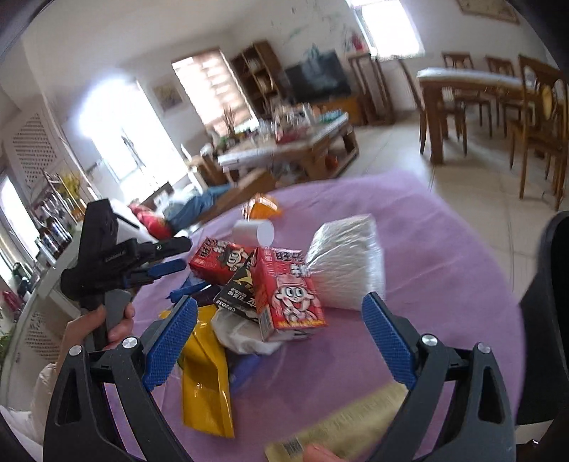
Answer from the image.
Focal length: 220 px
please estimate depth for the yellow wrapper near 206,384
16.6cm

Which is further into the scene, the surface at 211,324 or the surface at 122,147?
the surface at 122,147

Straight-line distance, the surface at 394,129 to the red milk carton near 292,295?
290.3cm

